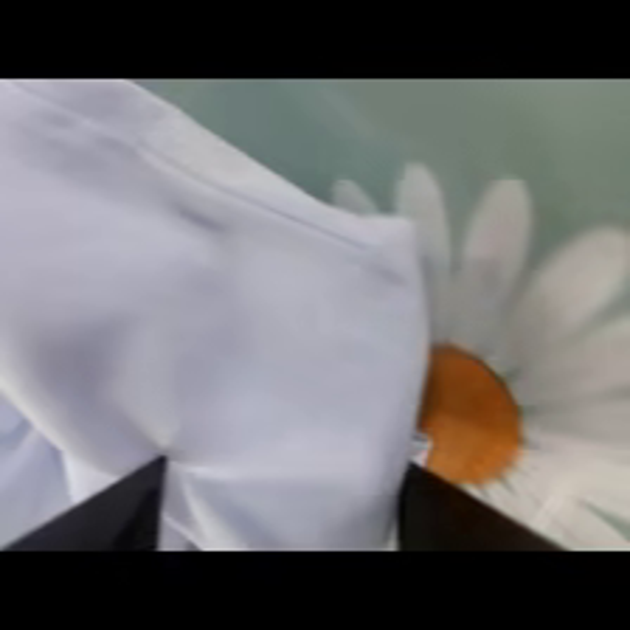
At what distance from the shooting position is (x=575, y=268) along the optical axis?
142mm

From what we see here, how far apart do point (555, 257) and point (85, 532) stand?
12.0 centimetres

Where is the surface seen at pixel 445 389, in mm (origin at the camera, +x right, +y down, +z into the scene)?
(46, 11, 173)

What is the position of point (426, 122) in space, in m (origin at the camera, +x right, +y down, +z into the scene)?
(0.035, -0.053, 0.150)

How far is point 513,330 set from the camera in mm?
156

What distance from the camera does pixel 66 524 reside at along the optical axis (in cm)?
14.3

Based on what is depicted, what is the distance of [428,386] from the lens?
16.8 centimetres

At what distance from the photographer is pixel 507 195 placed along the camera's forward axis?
14.5cm

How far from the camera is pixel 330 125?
0.17 meters

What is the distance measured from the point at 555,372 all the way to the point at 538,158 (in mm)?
50

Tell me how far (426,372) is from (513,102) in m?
0.07

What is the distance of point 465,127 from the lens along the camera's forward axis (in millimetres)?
145

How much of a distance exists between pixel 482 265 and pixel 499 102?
0.04 metres

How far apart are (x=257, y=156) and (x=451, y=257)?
6.3 centimetres

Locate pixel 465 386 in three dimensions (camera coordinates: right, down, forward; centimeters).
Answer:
(5.0, 1.0, 16.9)

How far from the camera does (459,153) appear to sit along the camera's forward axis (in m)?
0.15

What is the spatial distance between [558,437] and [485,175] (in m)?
0.07

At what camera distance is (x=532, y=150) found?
0.14 metres
